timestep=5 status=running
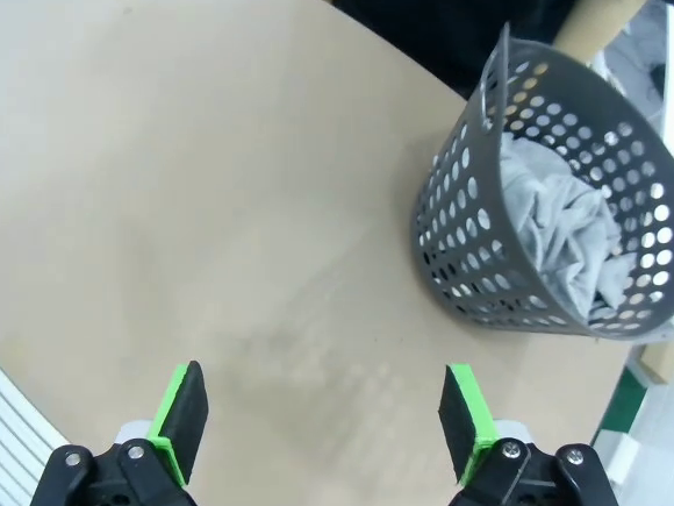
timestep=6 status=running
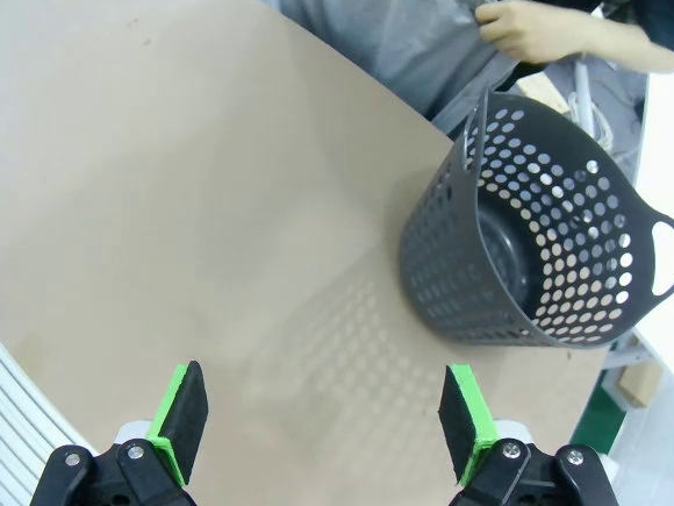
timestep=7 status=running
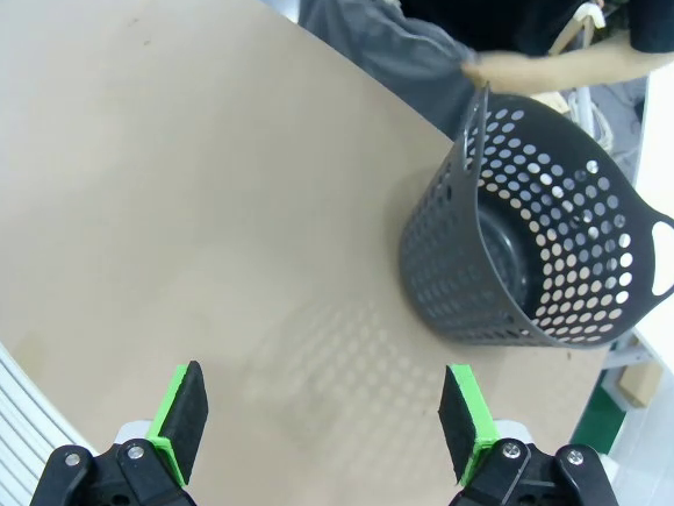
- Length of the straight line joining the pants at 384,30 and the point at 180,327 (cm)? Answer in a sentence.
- The real-world distance between the pants at 384,30 and the point at 180,327 is approximately 47.5 cm.
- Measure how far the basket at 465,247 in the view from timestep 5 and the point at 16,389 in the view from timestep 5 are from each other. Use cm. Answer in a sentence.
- Measured point to point, the basket at 465,247 in the view from timestep 5 and the point at 16,389 in the view from timestep 5 are 44.1 cm apart.
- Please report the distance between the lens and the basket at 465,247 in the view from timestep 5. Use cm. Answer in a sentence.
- The camera sees the basket at 465,247 in the view from timestep 5 at a depth of 31.1 cm.
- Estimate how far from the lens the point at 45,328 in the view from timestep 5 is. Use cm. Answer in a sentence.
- The camera sees the point at 45,328 in the view from timestep 5 at a depth of 34.2 cm.
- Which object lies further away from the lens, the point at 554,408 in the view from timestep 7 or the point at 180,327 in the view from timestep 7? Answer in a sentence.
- Between the point at 554,408 in the view from timestep 7 and the point at 180,327 in the view from timestep 7, the more distant from the lens is the point at 554,408 in the view from timestep 7.
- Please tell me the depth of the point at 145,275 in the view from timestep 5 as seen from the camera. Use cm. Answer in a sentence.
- The point at 145,275 in the view from timestep 5 is at a depth of 37.8 cm.
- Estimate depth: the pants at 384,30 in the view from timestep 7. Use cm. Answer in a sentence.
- Along the camera's viewing axis, the pants at 384,30 in the view from timestep 7 is 54.4 cm out.
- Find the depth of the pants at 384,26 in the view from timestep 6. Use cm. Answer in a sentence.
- The camera's distance to the pants at 384,26 in the view from timestep 6 comes out to 52.7 cm.
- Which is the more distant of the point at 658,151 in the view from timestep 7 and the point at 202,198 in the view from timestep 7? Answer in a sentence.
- Comparing the point at 658,151 in the view from timestep 7 with the point at 202,198 in the view from timestep 7, the object at greater depth is the point at 658,151 in the view from timestep 7.
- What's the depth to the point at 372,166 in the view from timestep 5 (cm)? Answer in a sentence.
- By my estimate, the point at 372,166 in the view from timestep 5 is 45.5 cm from the camera.
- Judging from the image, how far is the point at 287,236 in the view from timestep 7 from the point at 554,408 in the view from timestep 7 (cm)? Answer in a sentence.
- Taking depth into account, the point at 287,236 in the view from timestep 7 and the point at 554,408 in the view from timestep 7 are 42.6 cm apart.
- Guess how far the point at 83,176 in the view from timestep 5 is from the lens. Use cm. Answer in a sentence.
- The distance between the lens and the point at 83,176 in the view from timestep 5 is 38.5 cm.
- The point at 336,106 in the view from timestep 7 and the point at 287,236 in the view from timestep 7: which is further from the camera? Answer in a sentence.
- Of the pair the point at 336,106 in the view from timestep 7 and the point at 287,236 in the view from timestep 7, the one farther out is the point at 336,106 in the view from timestep 7.
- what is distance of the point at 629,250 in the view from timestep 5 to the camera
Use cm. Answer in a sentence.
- The camera sees the point at 629,250 in the view from timestep 5 at a depth of 36.6 cm.
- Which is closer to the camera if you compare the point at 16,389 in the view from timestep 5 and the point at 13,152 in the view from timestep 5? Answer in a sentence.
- Of the point at 13,152 in the view from timestep 5 and the point at 16,389 in the view from timestep 5, the one nearer the lens is the point at 16,389 in the view from timestep 5.
